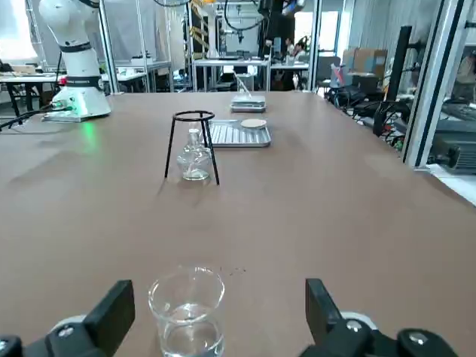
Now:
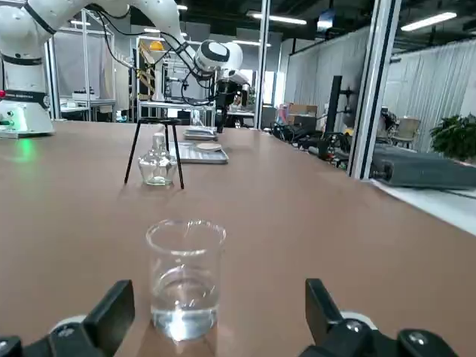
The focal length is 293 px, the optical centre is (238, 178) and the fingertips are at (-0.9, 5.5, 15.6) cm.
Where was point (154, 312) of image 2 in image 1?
[161, 345]
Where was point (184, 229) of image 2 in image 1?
[191, 275]
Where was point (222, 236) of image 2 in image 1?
[222, 288]
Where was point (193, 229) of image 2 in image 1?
[198, 276]
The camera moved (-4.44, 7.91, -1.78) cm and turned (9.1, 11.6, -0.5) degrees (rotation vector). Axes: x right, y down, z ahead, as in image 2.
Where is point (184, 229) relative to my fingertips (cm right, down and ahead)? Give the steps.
In image 1: (191, 275)
Lens distortion: small
Without the rotation = (191, 275) rotated by (-9.1, -11.6, 0.5) degrees = (120, 337)
Disparity in y = 337 - 229 = 108 px
Pixels from centre = 337 - 178 = 159 px
Depth = (focal length * move down - pixels from centre * move ahead) / disparity = (293 * 7.91 - 159 * (-1.78)) / 108 = (2317.63 - (-283.02)) / 108 = 2600.65 / 108 = 24.1 cm
Right of the camera = (x - centre x) * depth / focal length = (184 - 238) * 24.1 / 293 = -4.4 cm
Down from the camera = (y - centre y) * depth / focal length = (229 - 178) * 24.1 / 293 = 4.2 cm
Offset = (right, down, depth) - fingertips = (-4.4, 4.2, 24.1) - (-0.9, 5.5, 15.6) = (-3.5, -1.3, 8.5) cm
If I closed now, would that point be between the fingertips? no
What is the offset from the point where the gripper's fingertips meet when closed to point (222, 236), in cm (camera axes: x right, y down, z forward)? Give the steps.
In image 1: (222, 288)
Lens distortion: small
Without the rotation = (222, 288) rotated by (-9.1, -11.6, 0.5) degrees = (156, 350)
Disparity in y = 350 - 236 = 114 px
Pixels from centre = 350 - 178 = 172 px
Depth = (focal length * move down - pixels from centre * move ahead) / disparity = (293 * 7.91 - 172 * (-1.78)) / 114 = (2317.63 - (-306.16)) / 114 = 2623.79 / 114 = 23.0 cm
Right of the camera = (x - centre x) * depth / focal length = (222 - 238) * 23.0 / 293 = -1.3 cm
Down from the camera = (y - centre y) * depth / focal length = (236 - 178) * 23.0 / 293 = 4.6 cm
Offset = (right, down, depth) - fingertips = (-1.3, 4.6, 23.0) - (-0.9, 5.5, 15.6) = (-0.4, -0.9, 7.4) cm
If I closed now, would that point be between the fingertips? no
